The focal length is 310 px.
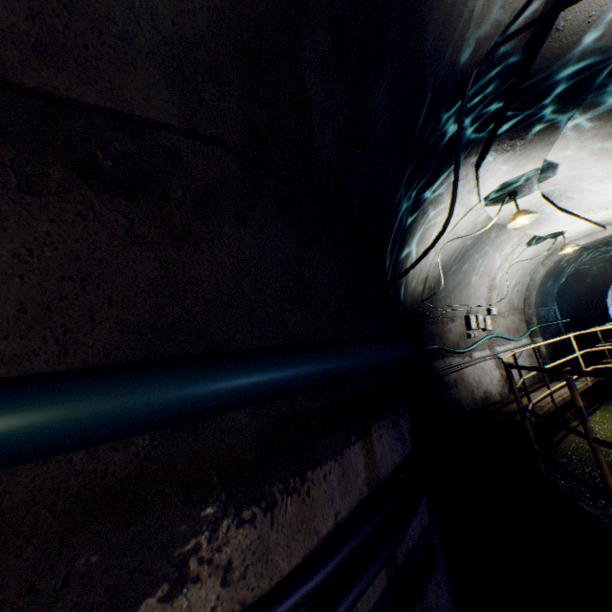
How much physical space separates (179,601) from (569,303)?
1835cm

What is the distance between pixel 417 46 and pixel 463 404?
7063 millimetres

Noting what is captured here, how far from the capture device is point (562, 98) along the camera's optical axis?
3.07 m

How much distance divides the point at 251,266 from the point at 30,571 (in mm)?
706

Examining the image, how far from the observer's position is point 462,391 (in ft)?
23.1

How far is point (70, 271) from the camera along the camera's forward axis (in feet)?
1.95

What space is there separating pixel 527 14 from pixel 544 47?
38cm

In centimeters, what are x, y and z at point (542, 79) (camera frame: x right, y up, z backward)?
(216, 207, -279)

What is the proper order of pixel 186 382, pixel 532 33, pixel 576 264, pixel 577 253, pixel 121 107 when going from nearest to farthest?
1. pixel 186 382
2. pixel 121 107
3. pixel 532 33
4. pixel 577 253
5. pixel 576 264

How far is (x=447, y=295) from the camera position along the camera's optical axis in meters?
7.29

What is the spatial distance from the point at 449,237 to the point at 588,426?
4.30m

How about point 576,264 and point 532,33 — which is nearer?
point 532,33

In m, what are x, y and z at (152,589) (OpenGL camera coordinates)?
(-0.28, -0.52, -0.56)

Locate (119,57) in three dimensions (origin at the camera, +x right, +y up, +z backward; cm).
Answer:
(-42, 55, -68)

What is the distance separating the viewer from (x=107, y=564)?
1.75 feet

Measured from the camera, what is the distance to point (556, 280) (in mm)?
11344

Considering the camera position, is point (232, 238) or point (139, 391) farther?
point (232, 238)

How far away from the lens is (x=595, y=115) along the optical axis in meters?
3.46

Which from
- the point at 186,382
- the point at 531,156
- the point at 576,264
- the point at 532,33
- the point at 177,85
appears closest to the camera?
the point at 186,382

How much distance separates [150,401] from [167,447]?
0.17 m

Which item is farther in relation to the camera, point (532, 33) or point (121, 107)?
point (532, 33)

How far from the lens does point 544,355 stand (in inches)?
383

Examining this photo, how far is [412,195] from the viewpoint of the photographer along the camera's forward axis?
138 inches
